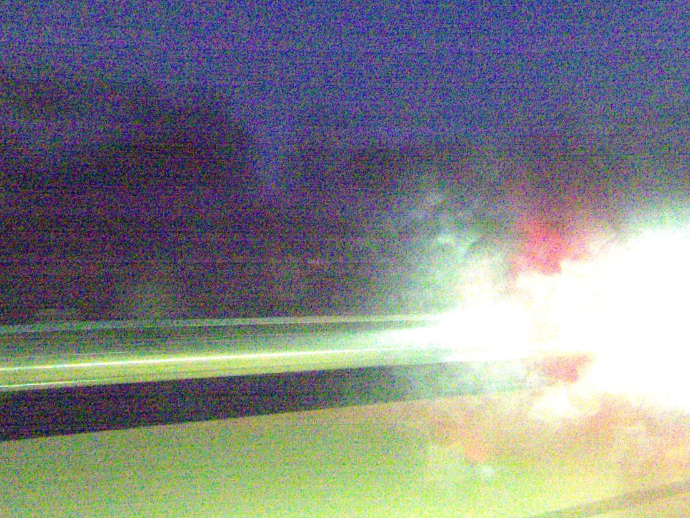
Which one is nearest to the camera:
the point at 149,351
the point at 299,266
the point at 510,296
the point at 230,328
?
the point at 149,351

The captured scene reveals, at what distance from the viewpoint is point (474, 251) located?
43.6 meters

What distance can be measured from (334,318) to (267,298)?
15.3ft

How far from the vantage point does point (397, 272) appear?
130ft

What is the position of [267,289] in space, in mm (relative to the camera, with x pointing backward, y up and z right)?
(-34777, -1628, -4083)

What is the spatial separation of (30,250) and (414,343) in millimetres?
24964

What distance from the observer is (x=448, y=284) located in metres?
39.6

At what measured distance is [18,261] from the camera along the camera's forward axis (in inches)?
1383

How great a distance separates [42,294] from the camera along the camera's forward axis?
3025 cm

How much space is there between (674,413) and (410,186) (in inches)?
1640

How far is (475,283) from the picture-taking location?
39992mm

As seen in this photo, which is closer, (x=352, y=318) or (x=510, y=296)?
(x=352, y=318)

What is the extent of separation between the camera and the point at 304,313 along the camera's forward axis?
99.7 ft

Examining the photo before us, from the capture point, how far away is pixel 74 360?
16410 mm

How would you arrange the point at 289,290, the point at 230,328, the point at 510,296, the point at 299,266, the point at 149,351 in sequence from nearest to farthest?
1. the point at 149,351
2. the point at 230,328
3. the point at 289,290
4. the point at 299,266
5. the point at 510,296

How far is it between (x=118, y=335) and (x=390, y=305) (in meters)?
14.9

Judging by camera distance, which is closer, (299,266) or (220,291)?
(220,291)

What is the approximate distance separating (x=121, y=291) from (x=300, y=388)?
28.7 meters

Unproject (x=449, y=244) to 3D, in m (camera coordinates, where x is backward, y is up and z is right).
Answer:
(-46.60, 1.08, 8.01)

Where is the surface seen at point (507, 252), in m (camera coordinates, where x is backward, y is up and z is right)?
(-45.16, 0.50, 12.22)

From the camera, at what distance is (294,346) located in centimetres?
1859

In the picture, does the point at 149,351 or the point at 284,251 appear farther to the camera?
the point at 284,251

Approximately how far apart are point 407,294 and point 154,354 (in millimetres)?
22090
